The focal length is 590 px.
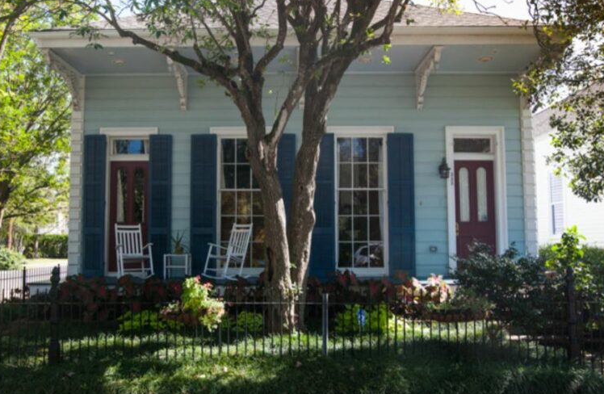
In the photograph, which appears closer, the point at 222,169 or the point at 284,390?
the point at 284,390

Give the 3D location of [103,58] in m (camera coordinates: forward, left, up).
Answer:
(9.79, 3.34, 2.33)

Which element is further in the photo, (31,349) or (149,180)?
(149,180)

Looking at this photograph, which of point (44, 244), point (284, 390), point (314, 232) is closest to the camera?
point (284, 390)

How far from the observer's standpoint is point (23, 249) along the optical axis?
3844 cm

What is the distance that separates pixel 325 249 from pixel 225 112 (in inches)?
119

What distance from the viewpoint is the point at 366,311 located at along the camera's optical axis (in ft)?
26.1

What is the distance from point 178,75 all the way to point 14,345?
4.98 meters

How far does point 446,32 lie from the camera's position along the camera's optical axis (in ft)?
30.9

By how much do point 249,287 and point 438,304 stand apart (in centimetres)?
295

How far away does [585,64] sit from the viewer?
30.8 ft

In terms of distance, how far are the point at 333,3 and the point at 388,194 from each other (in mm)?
3892

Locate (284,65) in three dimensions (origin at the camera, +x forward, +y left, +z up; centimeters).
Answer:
(1050, 31, 233)

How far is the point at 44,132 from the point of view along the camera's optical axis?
12297 millimetres

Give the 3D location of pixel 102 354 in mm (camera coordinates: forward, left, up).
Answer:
(6620, 2286, -1804)

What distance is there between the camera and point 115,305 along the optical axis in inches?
323

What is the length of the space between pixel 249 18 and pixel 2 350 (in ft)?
17.0

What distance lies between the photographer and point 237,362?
6.31 m

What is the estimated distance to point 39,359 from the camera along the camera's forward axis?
650 centimetres

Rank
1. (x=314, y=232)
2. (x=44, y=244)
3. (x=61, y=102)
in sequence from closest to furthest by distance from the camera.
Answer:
1. (x=314, y=232)
2. (x=61, y=102)
3. (x=44, y=244)

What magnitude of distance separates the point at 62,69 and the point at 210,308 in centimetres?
553

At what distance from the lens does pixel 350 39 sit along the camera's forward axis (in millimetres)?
7409

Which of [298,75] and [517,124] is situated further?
[517,124]
